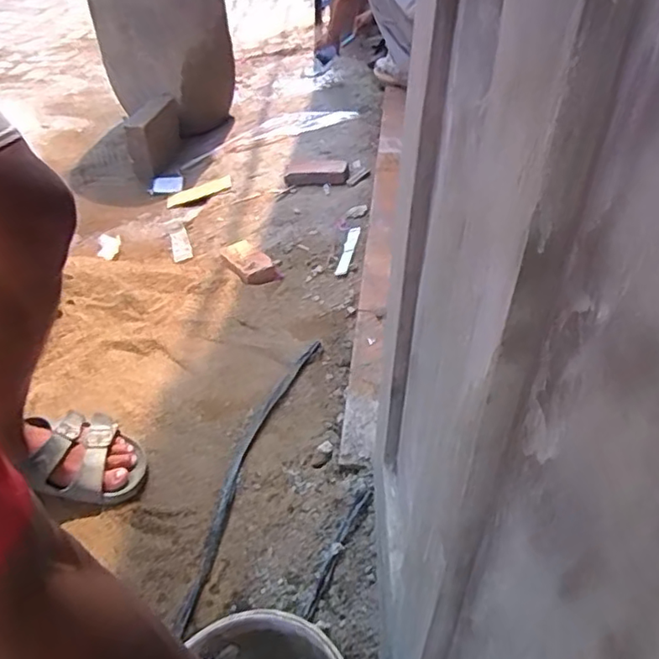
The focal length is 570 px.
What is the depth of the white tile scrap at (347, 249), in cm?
139.3
